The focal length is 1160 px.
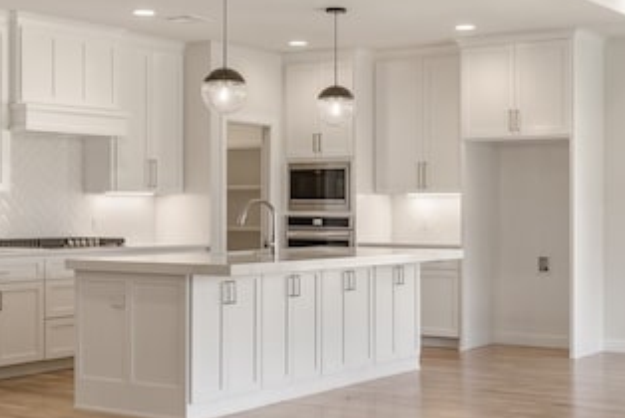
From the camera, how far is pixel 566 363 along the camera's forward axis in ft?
29.2

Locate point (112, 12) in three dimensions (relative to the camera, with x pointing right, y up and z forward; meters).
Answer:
(-1.48, 1.45, 8.57)

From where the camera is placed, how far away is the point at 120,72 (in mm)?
9385

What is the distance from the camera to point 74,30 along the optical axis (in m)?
8.91

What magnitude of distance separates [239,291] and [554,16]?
3482 millimetres

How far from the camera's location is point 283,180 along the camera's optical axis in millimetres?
10618

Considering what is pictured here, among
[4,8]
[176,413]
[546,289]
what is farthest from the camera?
[546,289]

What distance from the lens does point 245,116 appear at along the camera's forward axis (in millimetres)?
10251

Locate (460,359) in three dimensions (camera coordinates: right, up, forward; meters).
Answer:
(1.18, -1.19, 9.19)

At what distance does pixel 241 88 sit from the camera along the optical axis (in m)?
7.02

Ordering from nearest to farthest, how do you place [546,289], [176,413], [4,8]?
[176,413] < [4,8] < [546,289]

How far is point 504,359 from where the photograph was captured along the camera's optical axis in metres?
9.16

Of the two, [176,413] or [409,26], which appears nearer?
[176,413]

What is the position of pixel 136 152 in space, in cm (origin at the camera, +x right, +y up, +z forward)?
(-146, 47, 959)

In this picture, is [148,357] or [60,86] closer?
[148,357]

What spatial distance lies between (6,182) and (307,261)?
8.84 ft

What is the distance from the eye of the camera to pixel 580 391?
754 cm

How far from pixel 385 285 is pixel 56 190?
291 cm

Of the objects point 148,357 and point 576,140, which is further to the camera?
point 576,140

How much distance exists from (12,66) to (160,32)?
59.0 inches

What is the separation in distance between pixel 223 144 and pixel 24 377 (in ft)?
8.98

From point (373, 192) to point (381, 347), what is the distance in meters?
2.53

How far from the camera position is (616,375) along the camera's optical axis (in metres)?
8.25
